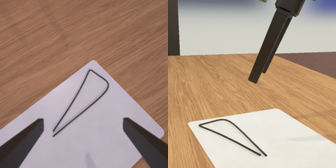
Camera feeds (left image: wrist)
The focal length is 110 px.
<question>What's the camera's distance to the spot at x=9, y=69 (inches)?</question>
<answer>10.4 in</answer>
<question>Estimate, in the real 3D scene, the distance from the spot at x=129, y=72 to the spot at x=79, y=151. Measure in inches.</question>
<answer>7.9 in</answer>
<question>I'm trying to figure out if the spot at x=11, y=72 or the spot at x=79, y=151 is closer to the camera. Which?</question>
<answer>the spot at x=79, y=151</answer>
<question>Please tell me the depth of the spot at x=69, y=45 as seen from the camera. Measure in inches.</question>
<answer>11.1 in</answer>
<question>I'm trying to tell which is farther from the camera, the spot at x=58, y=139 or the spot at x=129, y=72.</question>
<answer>the spot at x=129, y=72</answer>
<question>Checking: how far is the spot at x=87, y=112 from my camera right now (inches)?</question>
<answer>8.9 in</answer>
